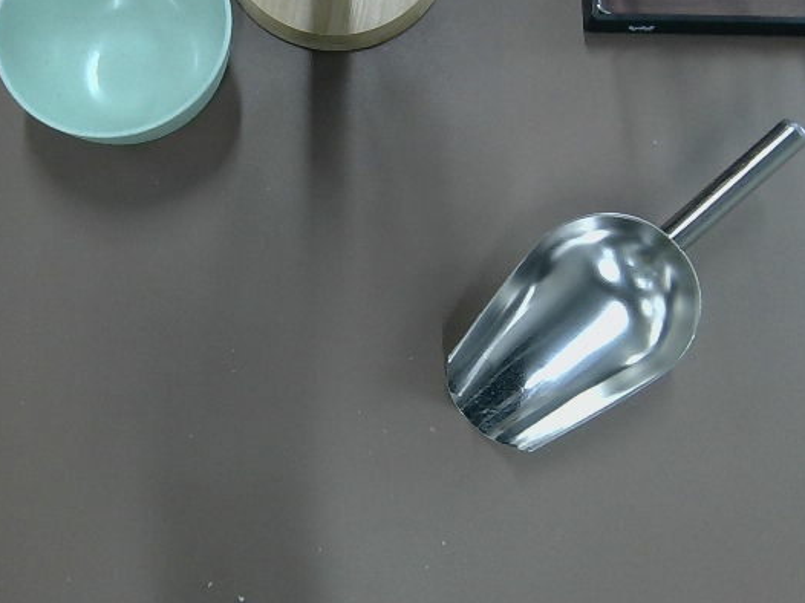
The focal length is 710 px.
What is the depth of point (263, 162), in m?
0.444
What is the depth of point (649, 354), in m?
0.393
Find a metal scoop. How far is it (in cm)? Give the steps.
Position in the image: (593, 319)
Endpoints: (597, 215), (683, 353)
Span in the image = sqrt((683 - 597)^2 + (353 - 215)^2) = 163 px
Actual span: about 8.8 cm
Distance from the camera = focal length * actual span / span in the image = 710 * 8.8 / 163 = 38.3 cm
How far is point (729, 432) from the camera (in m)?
0.415
